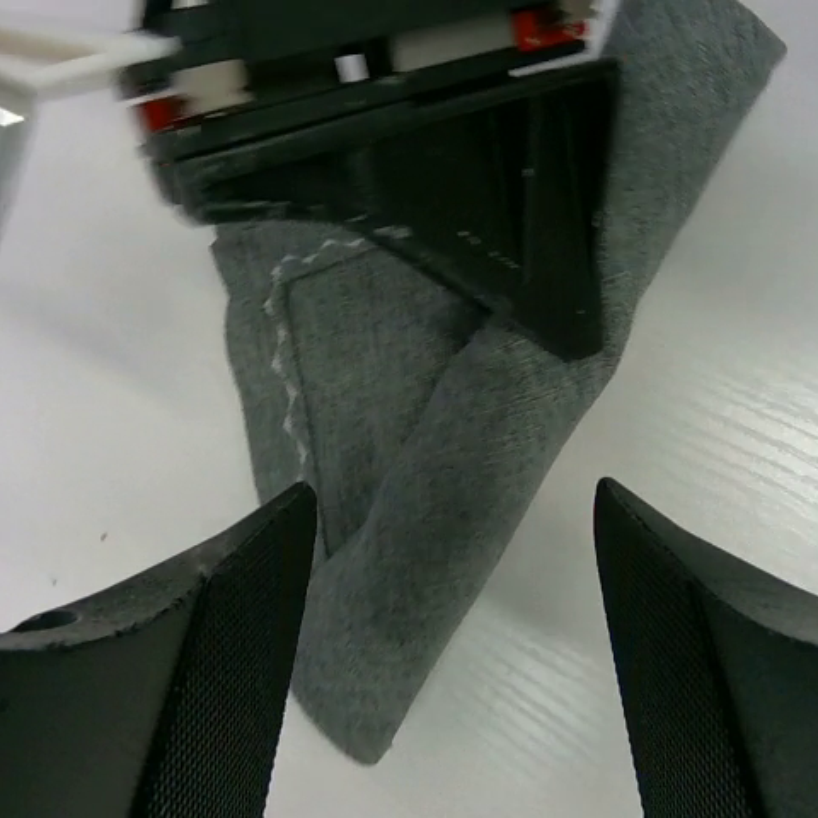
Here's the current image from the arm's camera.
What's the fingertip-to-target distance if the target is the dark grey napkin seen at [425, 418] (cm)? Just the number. 6.8
